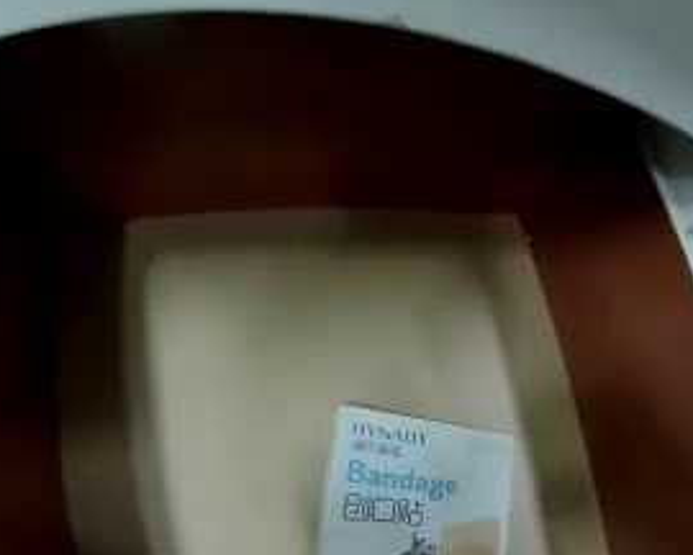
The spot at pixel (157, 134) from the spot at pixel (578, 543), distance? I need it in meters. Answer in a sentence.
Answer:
It's about 0.289 meters.
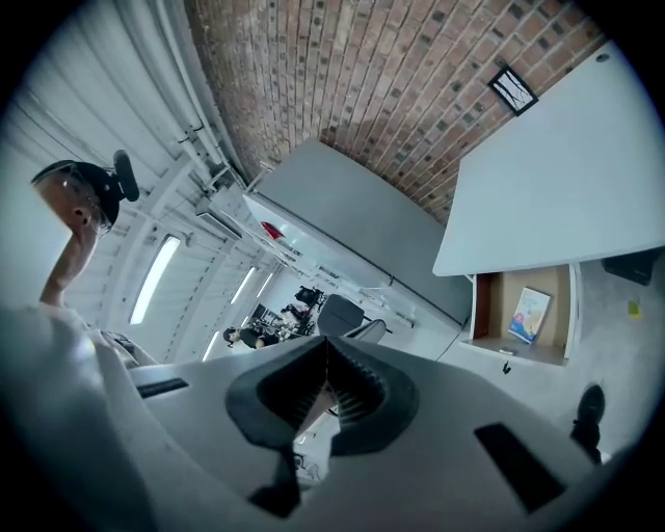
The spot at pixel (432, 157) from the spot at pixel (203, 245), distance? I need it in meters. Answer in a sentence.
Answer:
It's about 3.218 meters.
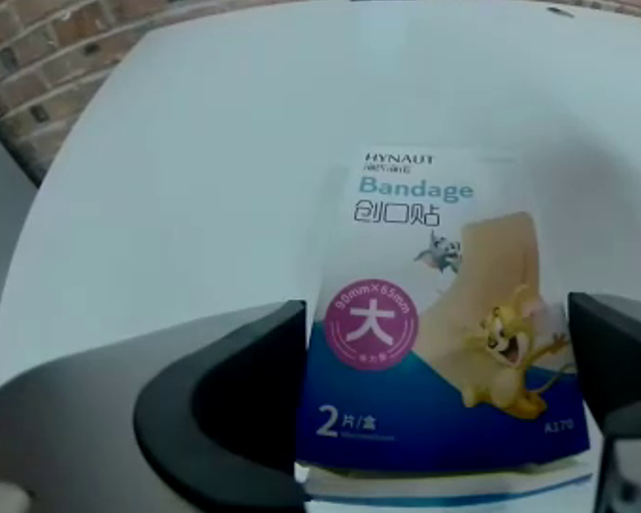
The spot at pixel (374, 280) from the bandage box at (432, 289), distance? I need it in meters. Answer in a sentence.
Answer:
It's about 0.020 meters.
